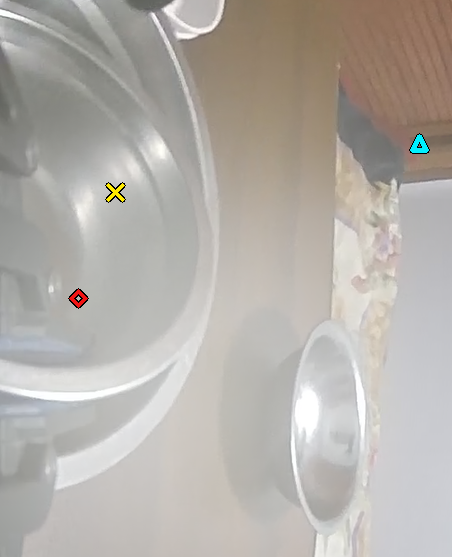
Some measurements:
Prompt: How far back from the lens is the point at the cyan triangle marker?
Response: 57.4 in

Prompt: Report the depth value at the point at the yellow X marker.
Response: 7.3 in

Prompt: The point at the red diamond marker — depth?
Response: 6.9 in

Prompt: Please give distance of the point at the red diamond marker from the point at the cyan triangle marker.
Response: 56.0 in

